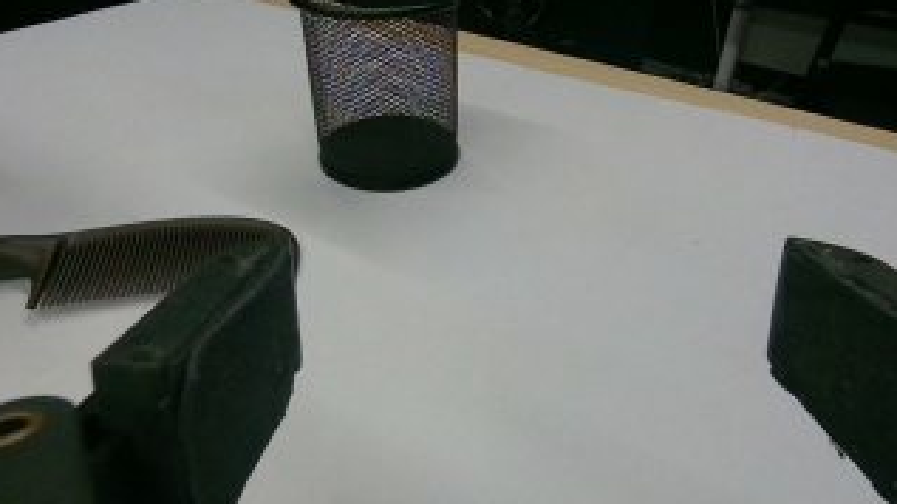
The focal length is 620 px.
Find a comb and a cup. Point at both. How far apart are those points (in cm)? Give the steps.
Comb: at (120, 261), depth ≈ 27.1 cm
Cup: at (377, 9), depth ≈ 27.4 cm
Offset in the image plane ≈ 16.0 cm
Depth offset = 27.4 − 27.1 = 0.3 cm
Straight-line distance = √(offset in the image plane² + depth offset²) = √(16.0² + 0.3²) = 16.0 cm
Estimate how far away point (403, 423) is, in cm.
21.5
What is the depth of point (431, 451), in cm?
20.6
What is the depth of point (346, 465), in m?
0.201
